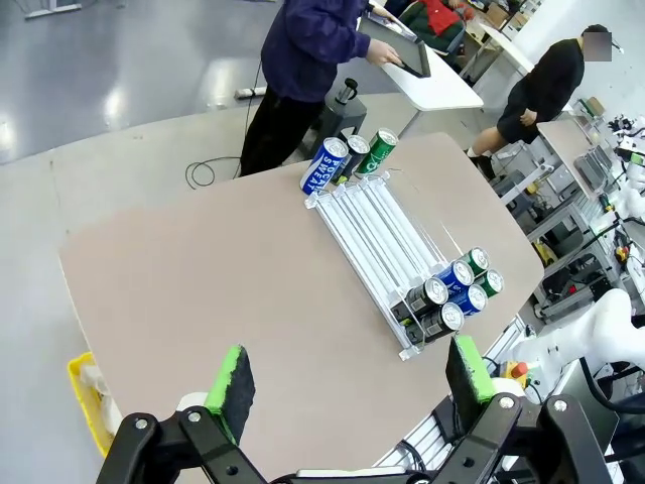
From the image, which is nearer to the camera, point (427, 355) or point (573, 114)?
point (427, 355)

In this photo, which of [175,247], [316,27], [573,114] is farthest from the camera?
[573,114]

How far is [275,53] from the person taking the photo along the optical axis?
0.977 meters

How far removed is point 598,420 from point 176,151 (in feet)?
7.344

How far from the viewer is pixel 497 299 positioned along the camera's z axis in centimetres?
87.5

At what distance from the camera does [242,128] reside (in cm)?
204.2

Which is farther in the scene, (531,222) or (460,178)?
(531,222)

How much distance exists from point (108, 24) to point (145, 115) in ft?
3.651

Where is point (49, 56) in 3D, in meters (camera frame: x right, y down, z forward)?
(-1.789, -1.249, 1.676)

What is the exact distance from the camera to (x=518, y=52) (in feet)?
9.388

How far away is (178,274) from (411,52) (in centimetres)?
132.1

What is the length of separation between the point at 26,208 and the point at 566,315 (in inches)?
131.78

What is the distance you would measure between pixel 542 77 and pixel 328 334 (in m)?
2.052

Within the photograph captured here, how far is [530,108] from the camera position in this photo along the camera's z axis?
1872 millimetres

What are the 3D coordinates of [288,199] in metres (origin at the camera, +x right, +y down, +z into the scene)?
(-0.068, -0.099, 0.746)

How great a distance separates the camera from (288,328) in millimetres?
613

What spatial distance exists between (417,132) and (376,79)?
62.4 centimetres

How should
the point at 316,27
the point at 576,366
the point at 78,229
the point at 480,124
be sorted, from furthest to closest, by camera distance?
the point at 480,124 > the point at 78,229 > the point at 576,366 > the point at 316,27

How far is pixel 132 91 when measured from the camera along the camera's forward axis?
182.6 cm

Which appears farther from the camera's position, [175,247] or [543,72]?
[543,72]

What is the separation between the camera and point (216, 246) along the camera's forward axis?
0.630 meters

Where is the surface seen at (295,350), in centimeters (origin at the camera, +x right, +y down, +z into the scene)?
(-4.4, 17.4, 59.9)

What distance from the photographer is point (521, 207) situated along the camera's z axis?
2305mm
